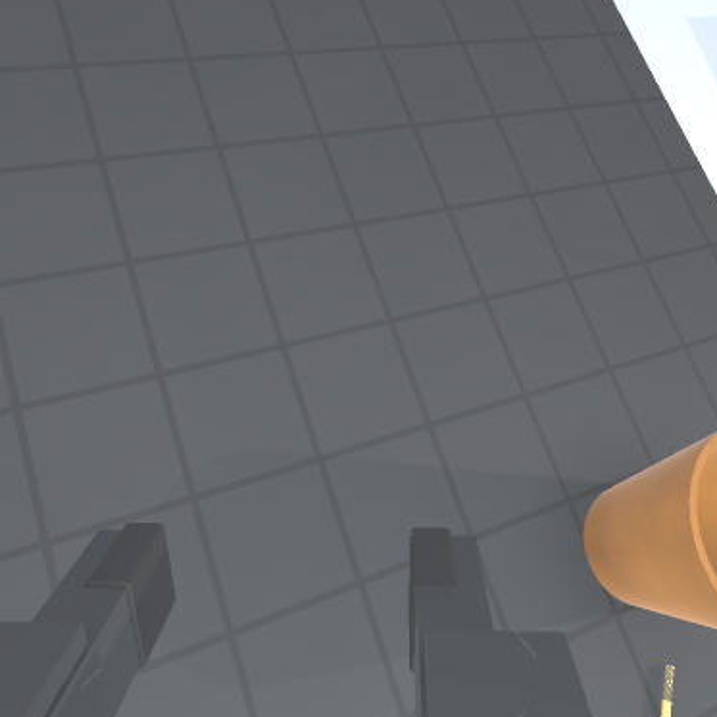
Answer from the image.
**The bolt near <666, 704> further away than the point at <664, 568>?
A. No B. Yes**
B

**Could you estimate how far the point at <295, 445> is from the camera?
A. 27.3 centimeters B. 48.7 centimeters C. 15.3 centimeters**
A

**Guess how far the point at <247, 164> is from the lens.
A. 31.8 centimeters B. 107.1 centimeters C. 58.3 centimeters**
A

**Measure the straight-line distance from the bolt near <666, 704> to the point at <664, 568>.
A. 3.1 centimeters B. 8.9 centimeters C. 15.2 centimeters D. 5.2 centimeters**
B

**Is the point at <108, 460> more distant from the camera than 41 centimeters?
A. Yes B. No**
B

